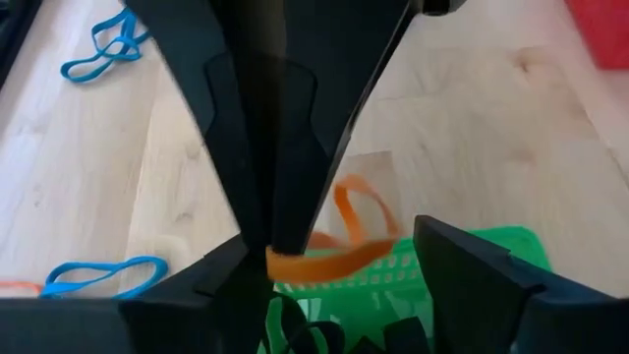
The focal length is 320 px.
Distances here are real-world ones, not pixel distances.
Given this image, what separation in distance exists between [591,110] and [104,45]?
399 mm

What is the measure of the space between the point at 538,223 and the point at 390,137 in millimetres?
105

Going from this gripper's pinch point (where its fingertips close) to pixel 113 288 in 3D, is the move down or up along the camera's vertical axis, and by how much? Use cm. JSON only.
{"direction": "down", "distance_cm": 4.8}

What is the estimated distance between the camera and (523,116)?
0.729 feet

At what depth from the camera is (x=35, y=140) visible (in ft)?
0.823

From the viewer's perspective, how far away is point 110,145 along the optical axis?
24.3 centimetres

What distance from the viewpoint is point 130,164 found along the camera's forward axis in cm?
23.4

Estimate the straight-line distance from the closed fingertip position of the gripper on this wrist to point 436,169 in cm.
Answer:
12.6

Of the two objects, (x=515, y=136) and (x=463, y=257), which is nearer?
(x=463, y=257)

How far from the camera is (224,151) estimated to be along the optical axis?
0.062m

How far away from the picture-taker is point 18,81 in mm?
280

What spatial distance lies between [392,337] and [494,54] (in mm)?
223

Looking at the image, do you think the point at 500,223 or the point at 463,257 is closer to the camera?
the point at 463,257

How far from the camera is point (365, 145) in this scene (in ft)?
0.733

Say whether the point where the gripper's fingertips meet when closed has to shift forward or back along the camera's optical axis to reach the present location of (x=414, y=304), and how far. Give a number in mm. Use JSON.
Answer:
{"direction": "forward", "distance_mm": 55}

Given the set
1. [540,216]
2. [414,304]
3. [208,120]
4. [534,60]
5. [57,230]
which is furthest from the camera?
[534,60]

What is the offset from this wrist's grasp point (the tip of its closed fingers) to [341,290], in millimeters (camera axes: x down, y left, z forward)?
(40, -3, 60)

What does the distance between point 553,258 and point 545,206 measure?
3.2 centimetres

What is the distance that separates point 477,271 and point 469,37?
245 mm

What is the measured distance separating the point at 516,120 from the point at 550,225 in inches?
3.00

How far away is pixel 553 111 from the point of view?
0.221 m

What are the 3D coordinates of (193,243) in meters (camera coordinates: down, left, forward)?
(0.041, 0.080, 0.204)

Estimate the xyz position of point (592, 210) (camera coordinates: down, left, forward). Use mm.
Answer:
(19, -166, 191)

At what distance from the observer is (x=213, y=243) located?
20.3 cm

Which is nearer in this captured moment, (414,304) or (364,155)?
(414,304)

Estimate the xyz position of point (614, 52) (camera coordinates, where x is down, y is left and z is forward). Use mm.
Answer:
(-90, -211, 223)

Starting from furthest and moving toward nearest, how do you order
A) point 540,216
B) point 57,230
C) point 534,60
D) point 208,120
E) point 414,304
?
point 534,60 > point 57,230 > point 540,216 > point 414,304 > point 208,120
